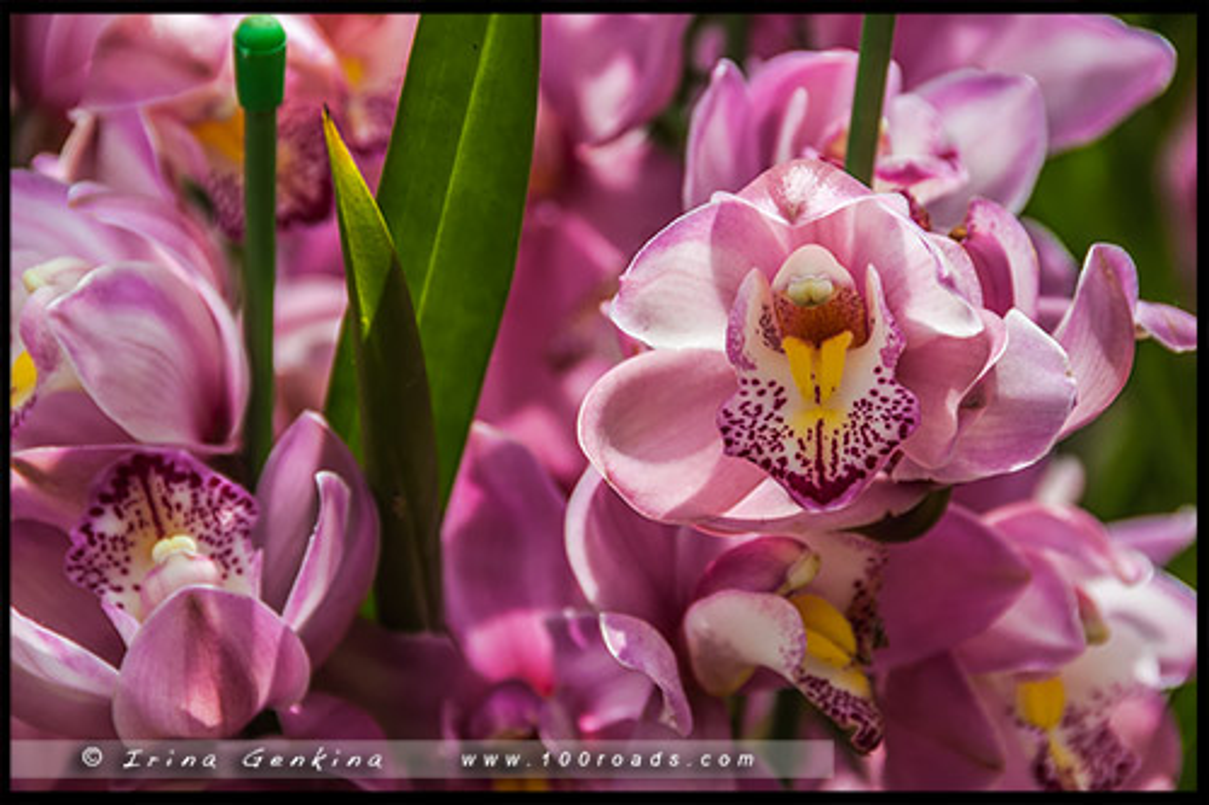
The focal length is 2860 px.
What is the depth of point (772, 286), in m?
0.464
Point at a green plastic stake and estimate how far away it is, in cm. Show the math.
Pixel: (259, 213)
Edges: (255, 475), (259, 15)
Size in the image = √((259 − 255)² + (475 − 15)²) = 460 px
Actual size ≈ 7.6 cm
Distance = focal length × actual size ÷ size in the image = 2860 × 7.6 ÷ 460 = 47.3 cm
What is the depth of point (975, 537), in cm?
50.5
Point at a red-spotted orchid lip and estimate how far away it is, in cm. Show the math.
Pixel: (816, 380)
Edges: (801, 247), (830, 508)
Size in the image = √((830 − 801)² + (508 − 247)²) = 263 px
Actual size ≈ 4.2 cm
Distance = focal length × actual size ÷ size in the image = 2860 × 4.2 ÷ 263 = 45.7 cm
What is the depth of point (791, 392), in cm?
45.7
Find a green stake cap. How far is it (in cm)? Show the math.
Pixel: (259, 64)
Edges: (259, 15), (259, 109)
Size in the image = 109 − 15 = 94 px
Actual size ≈ 1.6 cm
Distance = focal length × actual size ÷ size in the image = 2860 × 1.6 ÷ 94 = 48.7 cm
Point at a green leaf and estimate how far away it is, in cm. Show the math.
Pixel: (388, 402)
Edges: (325, 112), (417, 629)
Size in the image = √((417 − 325)² + (629 − 112)²) = 525 px
Actual size ≈ 8.7 cm
Distance = focal length × actual size ÷ size in the image = 2860 × 8.7 ÷ 525 = 47.4 cm
